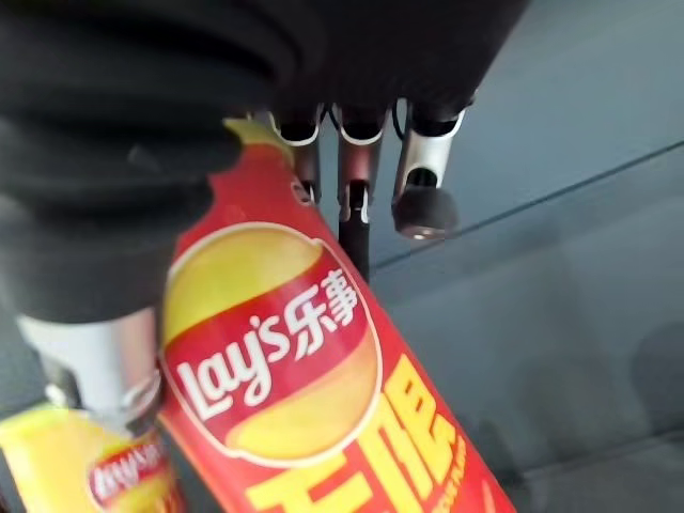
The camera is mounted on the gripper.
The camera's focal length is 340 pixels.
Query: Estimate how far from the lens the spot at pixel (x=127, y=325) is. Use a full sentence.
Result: The picture puts the spot at pixel (x=127, y=325) at a depth of 67 millimetres.
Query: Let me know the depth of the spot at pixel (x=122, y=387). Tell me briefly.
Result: The spot at pixel (x=122, y=387) sits 73 millimetres from the camera.
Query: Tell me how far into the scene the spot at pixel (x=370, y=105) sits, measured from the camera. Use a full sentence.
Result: The spot at pixel (x=370, y=105) lies at roughly 73 millimetres from the camera.
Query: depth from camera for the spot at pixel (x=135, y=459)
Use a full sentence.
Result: The spot at pixel (x=135, y=459) is at a depth of 158 millimetres.
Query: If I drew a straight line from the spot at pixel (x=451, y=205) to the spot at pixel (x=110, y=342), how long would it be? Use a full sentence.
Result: From the spot at pixel (x=451, y=205) to the spot at pixel (x=110, y=342) it is 105 millimetres.
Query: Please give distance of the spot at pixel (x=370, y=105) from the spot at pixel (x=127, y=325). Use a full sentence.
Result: From the spot at pixel (x=370, y=105) to the spot at pixel (x=127, y=325) it is 67 millimetres.
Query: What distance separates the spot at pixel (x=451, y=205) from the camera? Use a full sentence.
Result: From the lens, the spot at pixel (x=451, y=205) is about 115 millimetres away.
